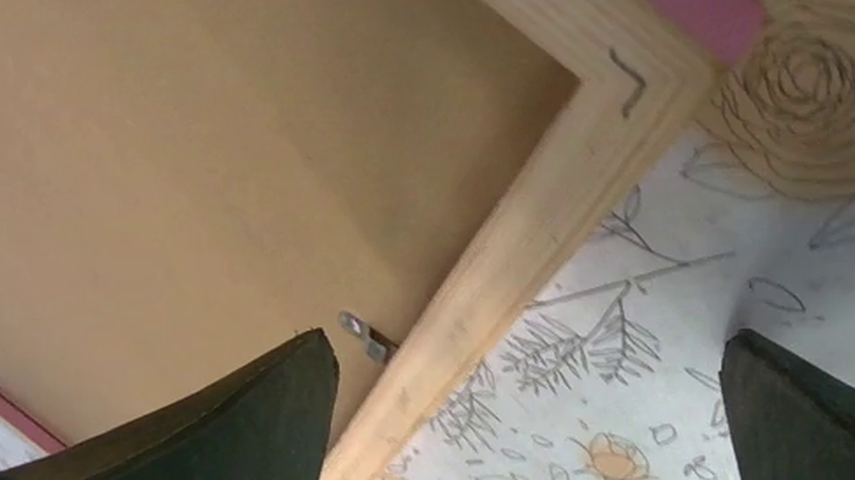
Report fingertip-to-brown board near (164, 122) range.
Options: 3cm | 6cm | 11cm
11cm

